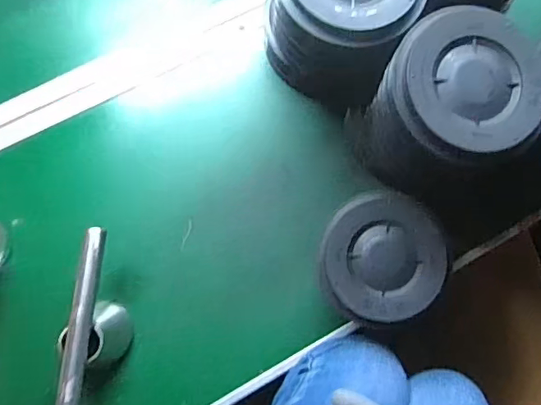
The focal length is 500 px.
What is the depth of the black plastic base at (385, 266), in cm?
45.5
